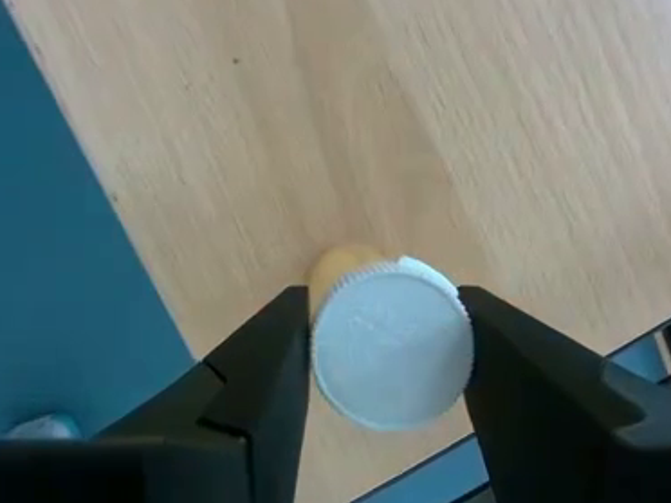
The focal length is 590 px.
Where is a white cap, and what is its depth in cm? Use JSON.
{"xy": [390, 329], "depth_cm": 9.1}
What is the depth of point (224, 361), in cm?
7.5
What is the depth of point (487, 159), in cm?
16.1
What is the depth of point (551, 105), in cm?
16.3
